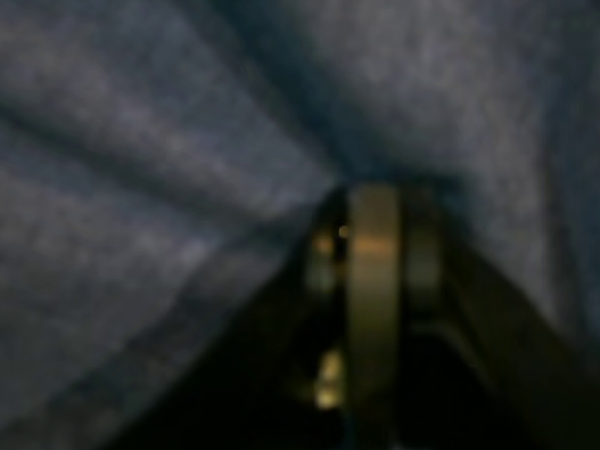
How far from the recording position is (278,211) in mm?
110

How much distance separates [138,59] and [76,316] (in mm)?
44

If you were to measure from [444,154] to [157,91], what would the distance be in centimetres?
4.9

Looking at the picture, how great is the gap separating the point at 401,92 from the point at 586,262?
0.047 m

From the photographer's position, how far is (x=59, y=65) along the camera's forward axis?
0.109 m

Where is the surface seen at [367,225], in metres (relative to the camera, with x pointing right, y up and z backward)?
(0.010, 0.000, -0.092)

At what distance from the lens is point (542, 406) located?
61 mm

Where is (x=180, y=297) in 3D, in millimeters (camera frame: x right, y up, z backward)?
(-20, -13, -110)

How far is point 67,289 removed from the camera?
0.362 feet

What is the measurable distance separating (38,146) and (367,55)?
56 mm

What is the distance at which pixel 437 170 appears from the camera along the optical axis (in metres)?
0.104

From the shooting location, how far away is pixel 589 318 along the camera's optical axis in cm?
10.9

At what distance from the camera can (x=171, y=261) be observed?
11.0 centimetres

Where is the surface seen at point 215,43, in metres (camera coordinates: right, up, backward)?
(-0.014, 0.030, -0.111)

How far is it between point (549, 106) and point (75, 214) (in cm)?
8.5

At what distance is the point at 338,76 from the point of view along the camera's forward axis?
10.3 cm

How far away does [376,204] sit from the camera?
94mm

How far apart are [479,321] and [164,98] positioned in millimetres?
65
